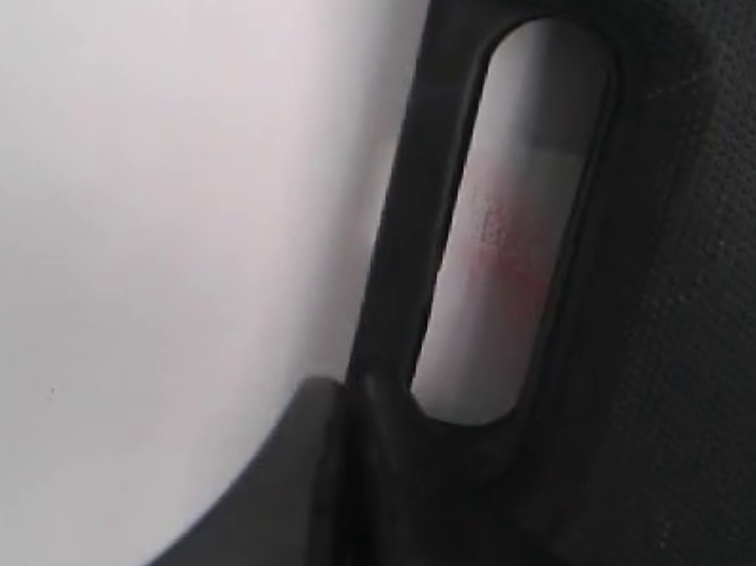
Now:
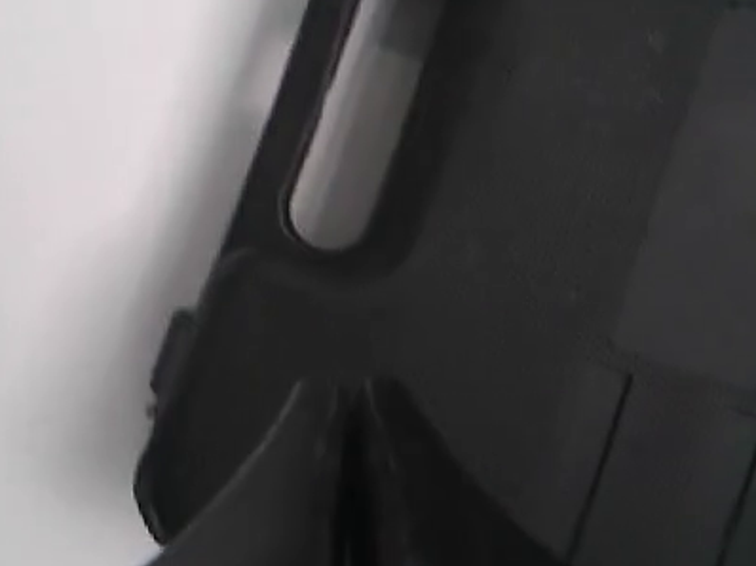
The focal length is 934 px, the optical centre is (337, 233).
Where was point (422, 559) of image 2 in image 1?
on the gripper
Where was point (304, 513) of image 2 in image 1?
on the gripper
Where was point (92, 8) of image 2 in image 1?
out of view
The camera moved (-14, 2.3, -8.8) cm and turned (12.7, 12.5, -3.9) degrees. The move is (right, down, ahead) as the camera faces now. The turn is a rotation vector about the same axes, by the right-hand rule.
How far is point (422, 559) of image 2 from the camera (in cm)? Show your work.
Same point in image 1: it moves with the camera, so can't triangulate
Depth ≈ 7.4 cm
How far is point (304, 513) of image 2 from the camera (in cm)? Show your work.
Same point in image 1: it moves with the camera, so can't triangulate
Depth ≈ 8.3 cm
